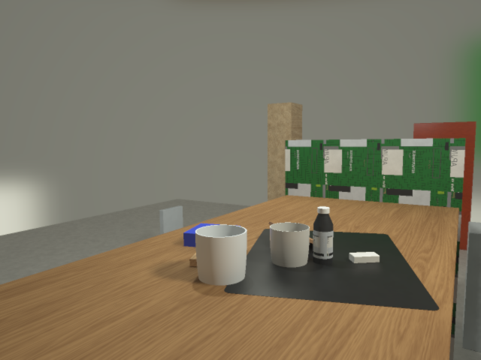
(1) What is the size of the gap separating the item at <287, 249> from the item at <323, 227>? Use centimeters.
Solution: 1 centimeter.
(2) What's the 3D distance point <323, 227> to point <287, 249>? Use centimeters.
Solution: 11 centimeters.
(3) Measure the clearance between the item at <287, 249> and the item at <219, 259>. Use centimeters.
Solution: 9 centimeters.
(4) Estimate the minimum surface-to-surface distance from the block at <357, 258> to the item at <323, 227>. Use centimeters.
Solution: 5 centimeters.
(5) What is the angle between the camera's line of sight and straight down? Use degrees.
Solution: 84°.
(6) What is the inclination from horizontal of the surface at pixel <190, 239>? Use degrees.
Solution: 90°.
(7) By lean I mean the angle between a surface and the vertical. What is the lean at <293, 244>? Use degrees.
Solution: 1°.
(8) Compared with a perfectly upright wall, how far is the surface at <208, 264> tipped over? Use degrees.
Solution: 3°.
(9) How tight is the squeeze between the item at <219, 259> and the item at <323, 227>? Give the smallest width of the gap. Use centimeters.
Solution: 19 centimeters.
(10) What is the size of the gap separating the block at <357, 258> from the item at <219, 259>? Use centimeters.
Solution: 29 centimeters.
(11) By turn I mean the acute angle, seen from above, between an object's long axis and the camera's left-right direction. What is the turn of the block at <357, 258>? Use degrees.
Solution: 6°.
